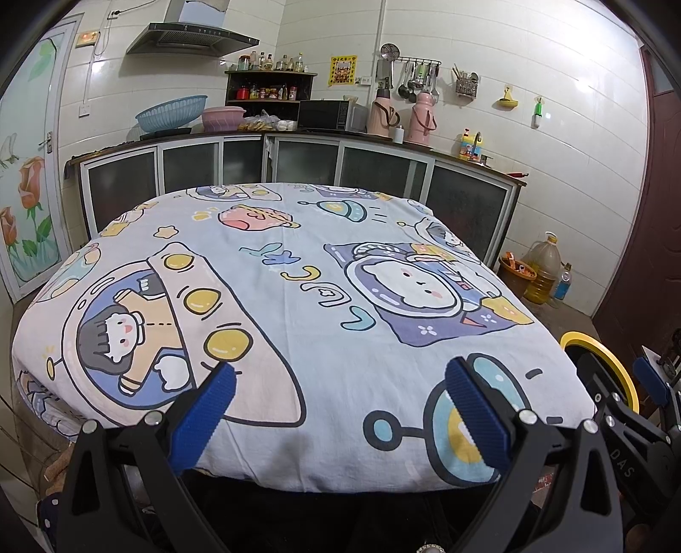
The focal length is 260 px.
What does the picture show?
A kitchen with a large table covered by a pale cartoon-print cloth, with cabinets and a counter behind it and two blue-padded gripper arms in front.
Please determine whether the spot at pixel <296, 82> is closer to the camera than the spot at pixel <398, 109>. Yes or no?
No
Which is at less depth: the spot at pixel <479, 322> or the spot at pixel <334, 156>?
The spot at pixel <479, 322>
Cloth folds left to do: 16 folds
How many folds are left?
There are 16 folds left.
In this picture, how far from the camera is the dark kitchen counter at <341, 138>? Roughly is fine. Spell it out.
One hundred forty-five centimetres
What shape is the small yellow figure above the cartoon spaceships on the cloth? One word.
Star
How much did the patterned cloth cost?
I can't tell the cloth's price from a photo.
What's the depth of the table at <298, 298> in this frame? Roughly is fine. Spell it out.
Thirty centimetres
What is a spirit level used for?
It is used to check whether a surface is perfectly horizontal or vertical.
